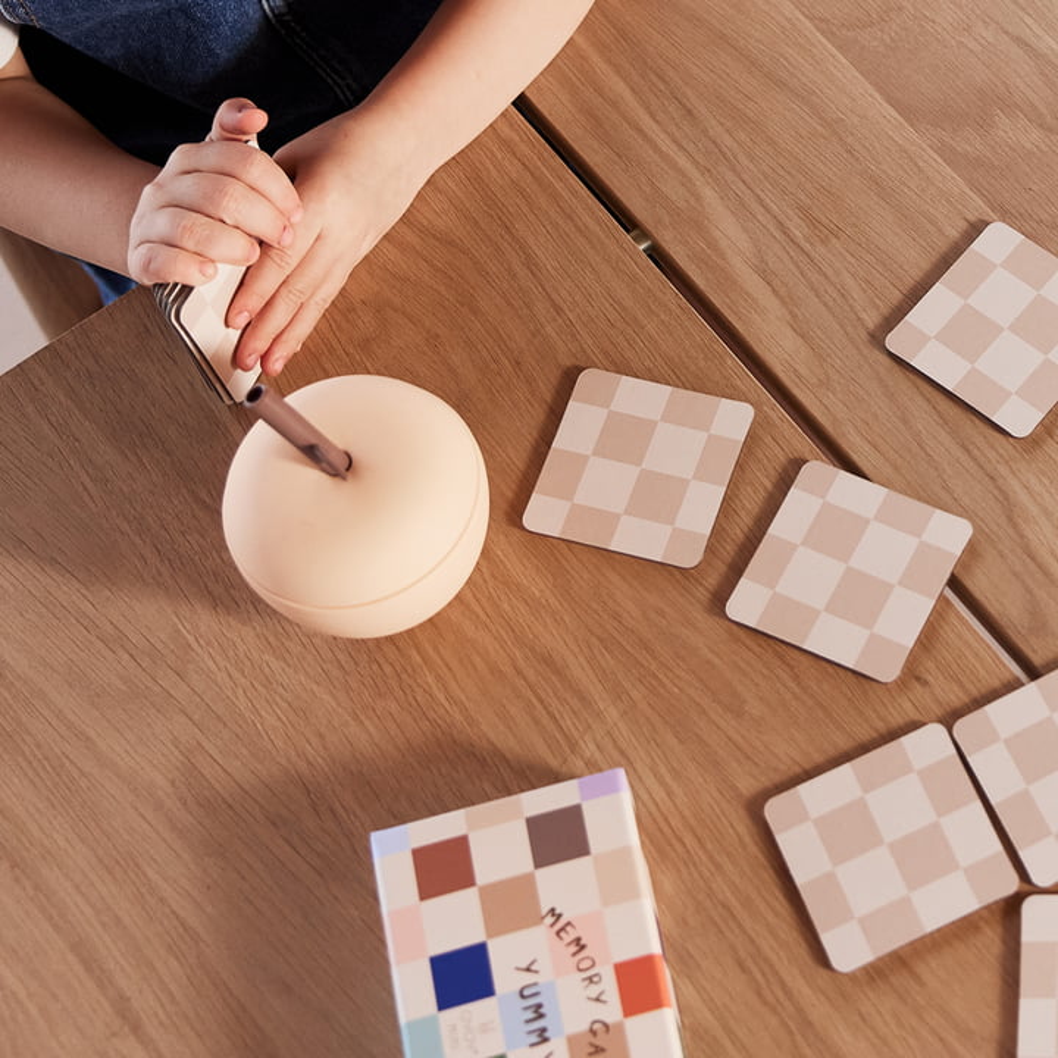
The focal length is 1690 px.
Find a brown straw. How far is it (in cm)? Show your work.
Location: (297, 431)
Edges: (250, 391), (347, 472)
Size in pixels = √((347 - 250)² + (472 - 391)²) = 126 px
Physical size ≈ 4.0 cm
Depth = focal length · physical size / size in pixels = 1690 · 4.0 / 126 = 53.7 cm
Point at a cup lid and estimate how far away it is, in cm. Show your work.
Location: (354, 510)
Edges: (234, 557), (469, 434)
Size in pixels = √((469 - 234)² + (557 - 434)²) = 265 px
Physical size ≈ 8.8 cm
Depth = focal length · physical size / size in pixels = 1690 · 8.8 / 265 = 56.1 cm
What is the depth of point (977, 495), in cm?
61.8
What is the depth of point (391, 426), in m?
0.567
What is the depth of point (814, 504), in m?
0.620
